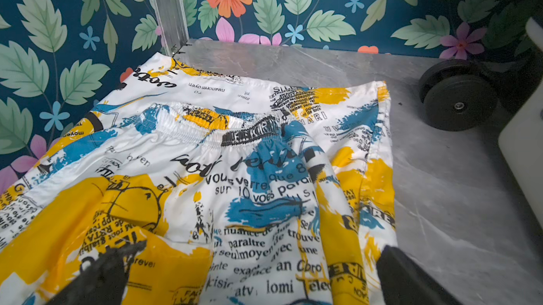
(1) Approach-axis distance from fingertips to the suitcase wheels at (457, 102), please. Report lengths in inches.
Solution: Approximately 6.7 inches.
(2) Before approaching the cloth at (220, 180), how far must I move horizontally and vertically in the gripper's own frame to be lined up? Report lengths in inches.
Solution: 1.0 inches to the left, then 1.7 inches down.
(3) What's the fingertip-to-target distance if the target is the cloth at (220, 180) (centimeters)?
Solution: Approximately 10.8 centimeters.
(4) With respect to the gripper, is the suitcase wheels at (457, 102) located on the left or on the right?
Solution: Right.
